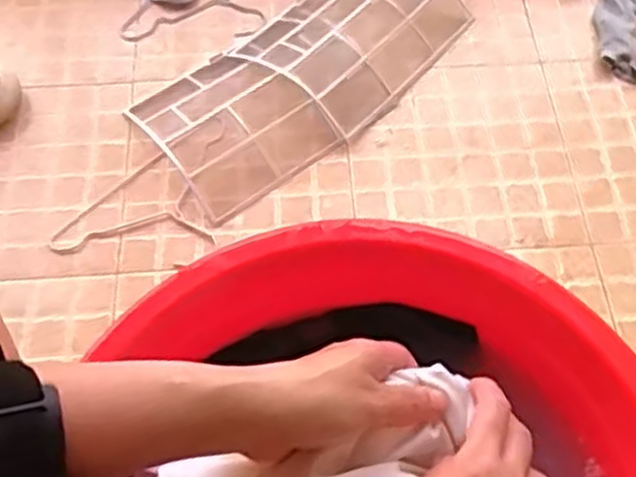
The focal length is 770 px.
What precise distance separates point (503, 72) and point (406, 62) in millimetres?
154

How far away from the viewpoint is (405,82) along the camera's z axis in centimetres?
110.0

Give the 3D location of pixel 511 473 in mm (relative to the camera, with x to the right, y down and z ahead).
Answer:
(108, 129, 437)

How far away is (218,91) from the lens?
41.53 inches

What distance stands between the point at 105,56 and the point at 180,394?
839 millimetres

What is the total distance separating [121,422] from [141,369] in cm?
2.7

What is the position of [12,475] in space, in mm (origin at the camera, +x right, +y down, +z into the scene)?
(-136, 105, 359)

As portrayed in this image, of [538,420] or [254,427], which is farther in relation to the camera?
[538,420]

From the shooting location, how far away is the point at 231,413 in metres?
0.41

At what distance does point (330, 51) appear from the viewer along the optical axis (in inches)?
42.22

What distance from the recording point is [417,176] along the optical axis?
3.400ft

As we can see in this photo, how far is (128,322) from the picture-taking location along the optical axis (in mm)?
503

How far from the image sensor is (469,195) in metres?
1.02

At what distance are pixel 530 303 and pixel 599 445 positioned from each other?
10.1 cm

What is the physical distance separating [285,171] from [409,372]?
58.3 centimetres

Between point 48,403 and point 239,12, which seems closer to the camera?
point 48,403

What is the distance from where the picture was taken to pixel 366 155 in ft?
3.46

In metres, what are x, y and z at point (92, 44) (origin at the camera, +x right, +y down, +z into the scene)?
(-0.335, -0.289, 1.125)

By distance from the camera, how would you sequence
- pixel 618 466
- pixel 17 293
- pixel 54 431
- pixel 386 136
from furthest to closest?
1. pixel 386 136
2. pixel 17 293
3. pixel 618 466
4. pixel 54 431

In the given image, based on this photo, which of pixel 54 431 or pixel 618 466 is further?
pixel 618 466

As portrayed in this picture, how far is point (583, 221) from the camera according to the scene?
3.298 feet

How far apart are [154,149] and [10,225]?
0.685 feet

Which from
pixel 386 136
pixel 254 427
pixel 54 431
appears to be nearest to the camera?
pixel 54 431
